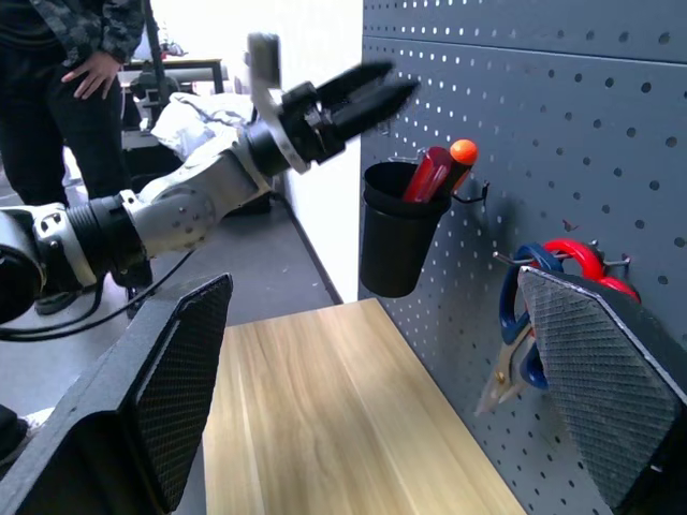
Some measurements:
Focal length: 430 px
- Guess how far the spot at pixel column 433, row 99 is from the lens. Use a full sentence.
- The camera is separated from the spot at pixel column 433, row 99 by 16.9 in.
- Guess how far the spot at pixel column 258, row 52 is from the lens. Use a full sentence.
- The camera is separated from the spot at pixel column 258, row 52 by 11.4 in.
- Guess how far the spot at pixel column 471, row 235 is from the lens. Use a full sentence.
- The camera is separated from the spot at pixel column 471, row 235 by 15.9 in.
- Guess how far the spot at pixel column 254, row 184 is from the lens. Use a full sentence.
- The camera is separated from the spot at pixel column 254, row 184 by 13.8 in.
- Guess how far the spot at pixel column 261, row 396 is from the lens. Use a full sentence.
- The camera is separated from the spot at pixel column 261, row 396 by 20.9 in.
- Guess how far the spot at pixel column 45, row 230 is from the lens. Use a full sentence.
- The camera is separated from the spot at pixel column 45, row 230 by 11.6 in.
